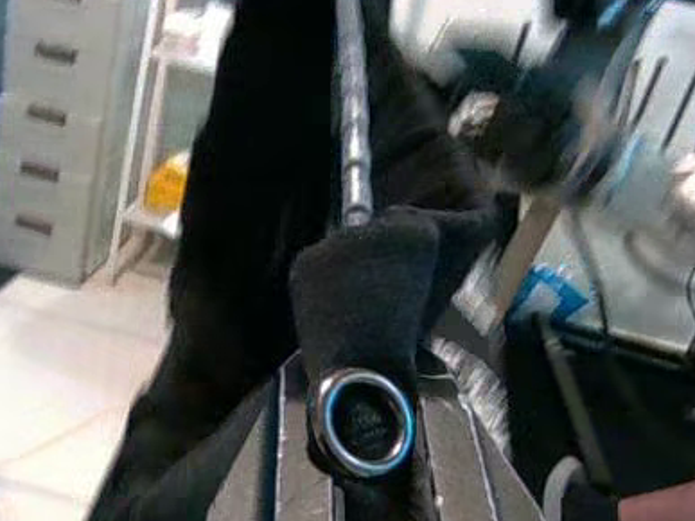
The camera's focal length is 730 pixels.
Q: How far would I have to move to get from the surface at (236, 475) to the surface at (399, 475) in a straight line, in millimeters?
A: Around 17 mm, point to point.
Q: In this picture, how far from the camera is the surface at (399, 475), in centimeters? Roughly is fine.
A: Its depth is about 7 cm.
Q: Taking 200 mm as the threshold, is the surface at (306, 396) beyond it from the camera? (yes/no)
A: no
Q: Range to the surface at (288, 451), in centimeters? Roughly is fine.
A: Approximately 8 cm.
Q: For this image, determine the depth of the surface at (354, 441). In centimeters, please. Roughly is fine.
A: Looks like 8 cm.
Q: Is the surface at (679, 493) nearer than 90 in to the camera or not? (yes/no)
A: yes
